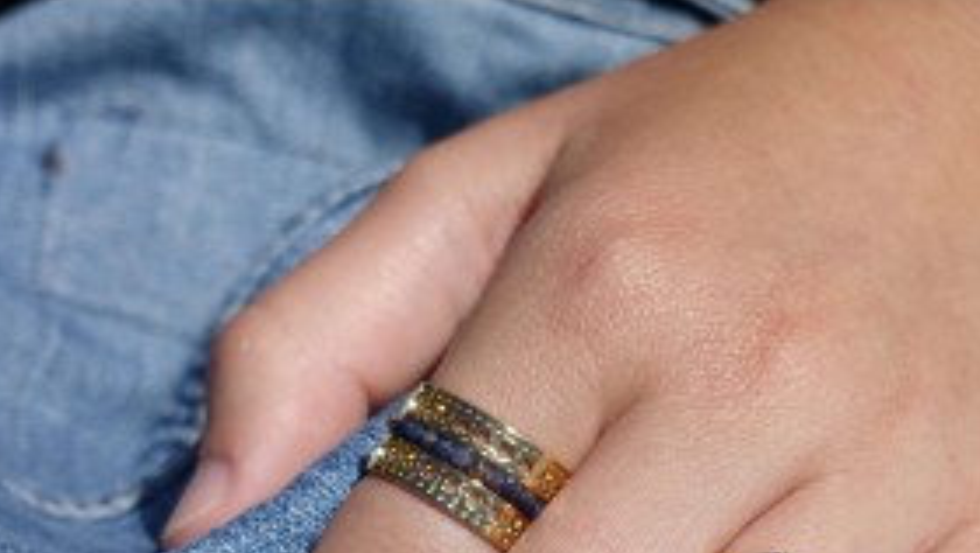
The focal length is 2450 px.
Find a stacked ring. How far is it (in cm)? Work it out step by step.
Pixel: (467, 463)
Edges: (390, 425), (544, 505)
Apparent size = √((544 - 390)² + (505 - 425)²) = 174 px
Physical size ≈ 1.9 cm
Depth = focal length · physical size / apparent size = 2450 · 1.9 / 174 = 26.8 cm
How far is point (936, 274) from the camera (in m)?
0.301
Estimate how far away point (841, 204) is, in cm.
29.9
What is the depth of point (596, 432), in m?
0.279
